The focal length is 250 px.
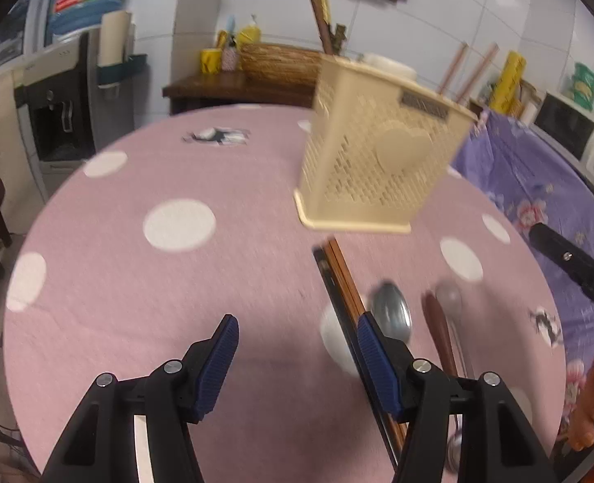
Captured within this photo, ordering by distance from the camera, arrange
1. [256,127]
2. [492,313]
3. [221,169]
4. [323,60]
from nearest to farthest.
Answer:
[323,60] < [492,313] < [221,169] < [256,127]

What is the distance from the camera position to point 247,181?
0.932 ft

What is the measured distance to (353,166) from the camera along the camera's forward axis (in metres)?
0.199

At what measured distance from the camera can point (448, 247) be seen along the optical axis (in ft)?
0.896

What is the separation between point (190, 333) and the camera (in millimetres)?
150

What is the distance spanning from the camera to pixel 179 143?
32.6 cm

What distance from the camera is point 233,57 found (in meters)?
0.793

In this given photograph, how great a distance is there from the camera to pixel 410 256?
0.246 m

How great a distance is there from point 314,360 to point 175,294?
11.0 cm

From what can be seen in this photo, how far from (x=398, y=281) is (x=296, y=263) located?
9.6 centimetres

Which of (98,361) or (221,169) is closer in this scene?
(98,361)

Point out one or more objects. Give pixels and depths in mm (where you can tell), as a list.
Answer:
- cream slotted utensil basket [380, 158]: 194 mm
- brown-handled utensil [438, 326]: 179 mm
- water dispenser [64, 101]
- round table [175, 224]: 216 mm

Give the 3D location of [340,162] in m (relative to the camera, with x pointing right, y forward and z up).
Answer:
(0.035, 0.197, 0.065)

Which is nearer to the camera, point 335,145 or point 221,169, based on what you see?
point 335,145

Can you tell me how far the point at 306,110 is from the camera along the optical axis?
535 millimetres

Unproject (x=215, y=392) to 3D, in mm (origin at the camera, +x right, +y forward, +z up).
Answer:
(-30, 76, -54)

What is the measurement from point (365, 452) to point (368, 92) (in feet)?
0.784

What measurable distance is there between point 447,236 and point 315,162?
0.207 metres
